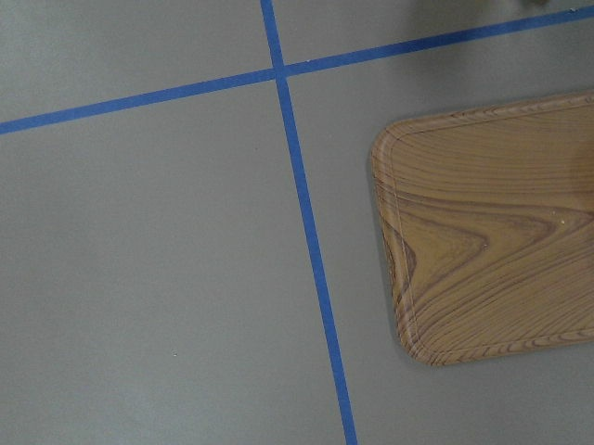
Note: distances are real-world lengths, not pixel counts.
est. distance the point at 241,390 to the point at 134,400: 99 millimetres
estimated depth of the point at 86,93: 381 millimetres
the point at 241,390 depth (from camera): 393 millimetres
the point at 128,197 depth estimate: 385 millimetres
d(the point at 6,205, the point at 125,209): 108 millimetres
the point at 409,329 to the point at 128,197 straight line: 275 millimetres
